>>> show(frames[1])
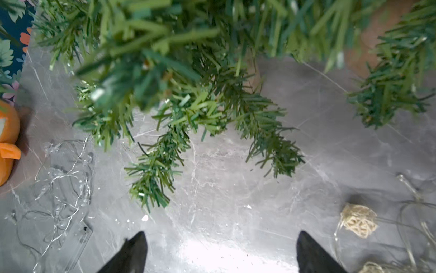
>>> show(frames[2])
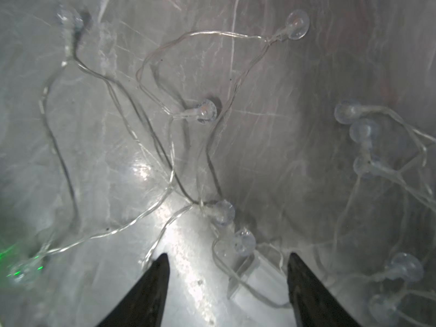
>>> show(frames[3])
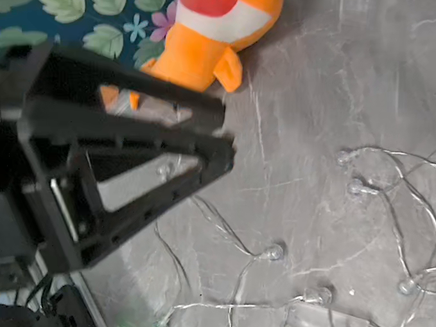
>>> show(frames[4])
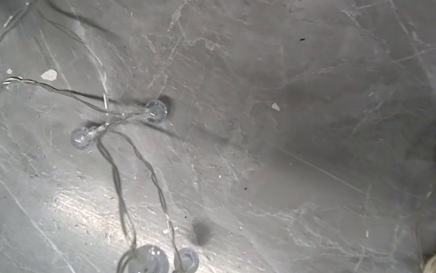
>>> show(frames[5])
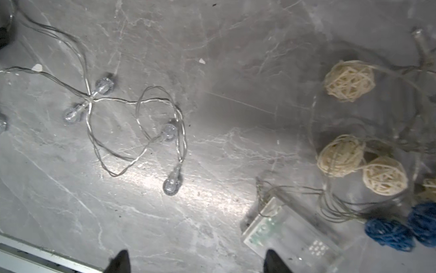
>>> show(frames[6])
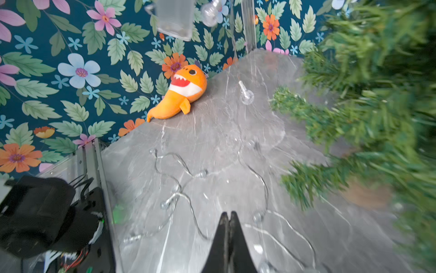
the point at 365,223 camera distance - 9in.
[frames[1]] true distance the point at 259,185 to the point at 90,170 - 13in.
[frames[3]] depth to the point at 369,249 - 15in.
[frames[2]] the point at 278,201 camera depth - 5in.
